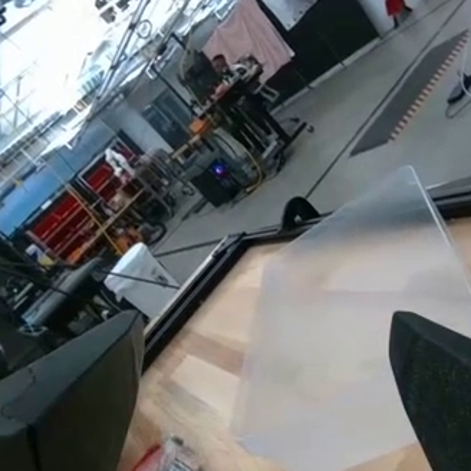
L/R offset from the fingertips to the basket near 349,322 (cm; positive means left)	-10.5
remaining stroke from fingertips to the basket near 349,322 (cm)	28.8
